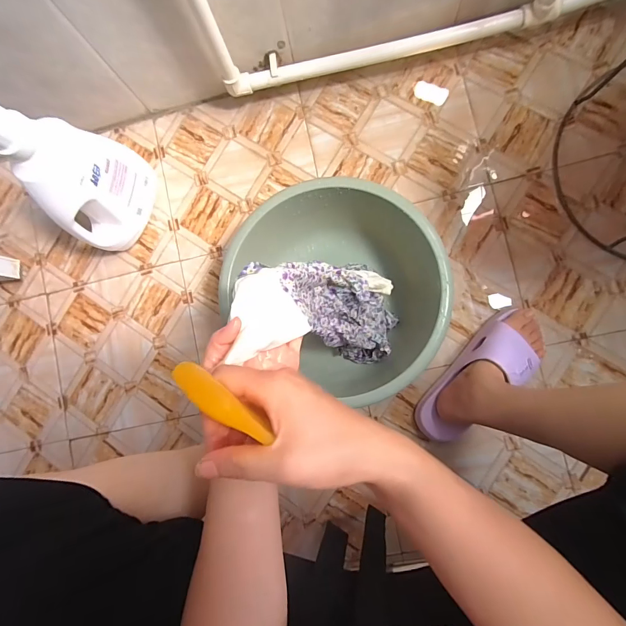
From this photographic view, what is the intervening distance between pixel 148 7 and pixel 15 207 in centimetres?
48.5

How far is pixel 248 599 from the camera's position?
270 millimetres

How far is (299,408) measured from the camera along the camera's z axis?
0.212 meters

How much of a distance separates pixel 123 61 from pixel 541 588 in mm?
810

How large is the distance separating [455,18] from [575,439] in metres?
0.693

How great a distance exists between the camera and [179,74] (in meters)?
0.607

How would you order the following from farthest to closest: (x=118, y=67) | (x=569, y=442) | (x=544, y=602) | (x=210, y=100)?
(x=210, y=100), (x=118, y=67), (x=569, y=442), (x=544, y=602)

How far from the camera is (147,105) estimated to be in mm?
653

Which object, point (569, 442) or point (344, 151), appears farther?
point (344, 151)

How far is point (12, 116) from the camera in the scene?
1.386ft

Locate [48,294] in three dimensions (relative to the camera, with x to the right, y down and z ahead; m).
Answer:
(-0.535, -0.037, 0.697)

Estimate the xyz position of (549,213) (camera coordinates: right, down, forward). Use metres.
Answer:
(0.407, -0.170, 0.592)

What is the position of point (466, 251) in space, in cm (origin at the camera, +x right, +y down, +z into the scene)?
(27.3, -11.0, 61.2)

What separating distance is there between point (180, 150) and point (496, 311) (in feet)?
2.177

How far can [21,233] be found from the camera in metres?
0.703

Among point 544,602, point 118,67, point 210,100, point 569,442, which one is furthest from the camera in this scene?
point 210,100

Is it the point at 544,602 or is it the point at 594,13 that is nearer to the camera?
the point at 544,602

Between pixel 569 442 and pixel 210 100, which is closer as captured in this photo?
pixel 569 442

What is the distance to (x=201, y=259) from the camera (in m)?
0.666

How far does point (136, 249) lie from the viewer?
682 mm

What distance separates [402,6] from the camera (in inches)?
22.21

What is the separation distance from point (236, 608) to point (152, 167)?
70.7 cm

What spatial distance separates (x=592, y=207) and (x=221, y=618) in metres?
0.752
